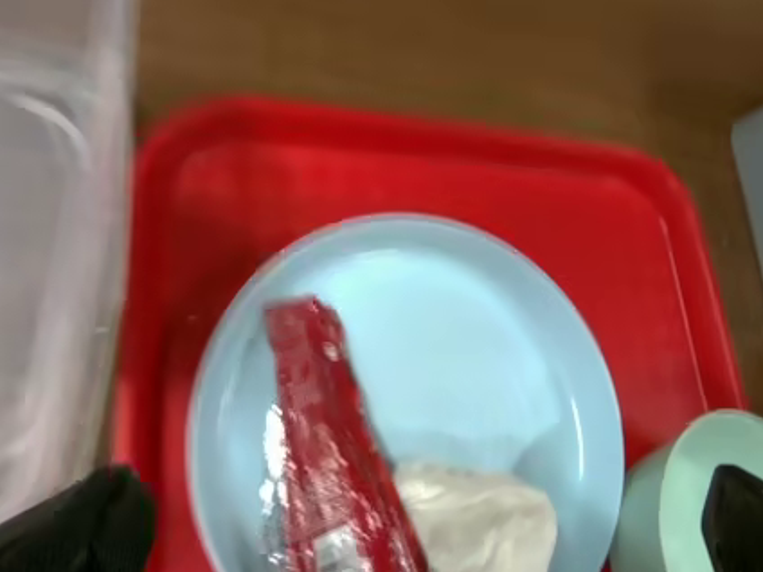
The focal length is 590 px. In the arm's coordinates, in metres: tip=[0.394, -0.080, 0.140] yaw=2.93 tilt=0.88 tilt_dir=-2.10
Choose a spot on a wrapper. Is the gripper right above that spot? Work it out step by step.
Wrapper: pixel (332, 468)
Where the gripper would land: (298, 502)
Offset right in the image ~ 0.010 m
Offset up in the image ~ 0.011 m
Image right, in the arm's axes = (cos(yaw), sin(yaw)) = (cos(2.93), sin(2.93)) = (-0.978, 0.210)
Image up, in the arm's axes = (-sin(yaw), cos(yaw)) = (-0.210, -0.978)
Move = offset right * image right + offset up * image up = 0.010 * (-0.978, 0.210) + 0.011 * (-0.210, -0.978) = (-0.012, -0.009) m
Target = tip + move = (0.394, -0.080) + (-0.012, -0.009) = (0.382, -0.089) m
Length of the move = sqrt((-0.012)**2 + (-0.009)**2) = 0.015 m
Lined up (within 0.02 m)? 0.015 < 0.02, so yes
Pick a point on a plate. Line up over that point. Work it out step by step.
Plate: pixel (465, 340)
Where the gripper would land: (298, 502)
Offset right in the image ~ 0.073 m
Offset up in the image ~ 0.072 m
Image right, in the arm's axes = (cos(yaw), sin(yaw)) = (cos(2.93), sin(2.93)) = (-0.978, 0.210)
Image up, in the arm's axes = (-sin(yaw), cos(yaw)) = (-0.210, -0.978)
Move = offset right * image right + offset up * image up = 0.073 * (-0.978, 0.210) + 0.072 * (-0.210, -0.978) = (-0.087, -0.055) m
Target = tip + move = (0.394, -0.080) + (-0.087, -0.055) = (0.307, -0.135) m
Length of the move = sqrt((-0.087)**2 + (-0.055)**2) = 0.103 m
Lined up to begin with (within 0.02 m)? 0.103 >= 0.02, so no
